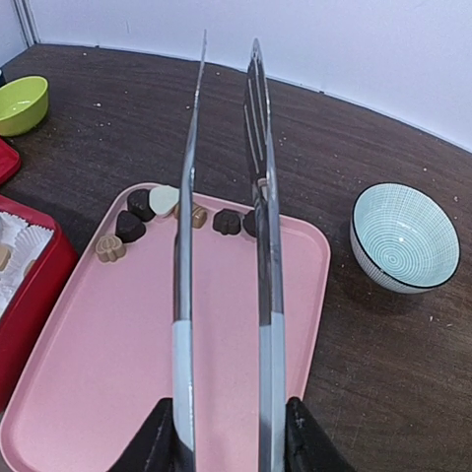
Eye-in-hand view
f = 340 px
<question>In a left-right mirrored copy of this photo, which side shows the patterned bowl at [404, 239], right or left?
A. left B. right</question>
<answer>A.</answer>
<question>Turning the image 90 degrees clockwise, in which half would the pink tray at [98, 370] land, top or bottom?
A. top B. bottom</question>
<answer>A.</answer>
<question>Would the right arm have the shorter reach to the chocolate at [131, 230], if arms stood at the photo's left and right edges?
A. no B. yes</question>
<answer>A.</answer>
